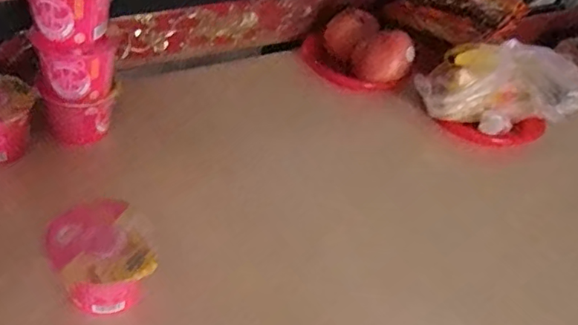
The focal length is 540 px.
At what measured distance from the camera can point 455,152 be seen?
89.8 centimetres

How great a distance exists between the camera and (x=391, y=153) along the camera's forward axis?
92.3 cm

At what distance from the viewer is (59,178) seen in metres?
0.794

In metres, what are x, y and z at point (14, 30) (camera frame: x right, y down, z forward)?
(-0.330, -0.163, 0.615)

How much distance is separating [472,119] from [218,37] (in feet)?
1.228

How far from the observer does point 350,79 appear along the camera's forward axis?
34.85 inches

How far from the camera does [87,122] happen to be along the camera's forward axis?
617mm

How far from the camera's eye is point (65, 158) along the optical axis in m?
0.812

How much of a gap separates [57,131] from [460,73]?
1.693ft

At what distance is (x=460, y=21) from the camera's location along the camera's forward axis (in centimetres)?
89.3

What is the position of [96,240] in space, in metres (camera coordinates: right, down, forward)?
(-0.174, 0.070, 0.461)

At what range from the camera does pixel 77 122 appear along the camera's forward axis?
60.9 cm

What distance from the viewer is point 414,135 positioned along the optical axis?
35.80 inches

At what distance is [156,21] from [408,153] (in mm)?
442

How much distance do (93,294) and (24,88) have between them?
0.924ft

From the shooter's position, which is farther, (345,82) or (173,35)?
(345,82)

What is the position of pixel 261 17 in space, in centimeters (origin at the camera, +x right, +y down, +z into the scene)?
(-4.9, -21.7, 85.3)

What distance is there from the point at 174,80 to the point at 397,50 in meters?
0.324

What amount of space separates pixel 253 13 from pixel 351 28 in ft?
0.488
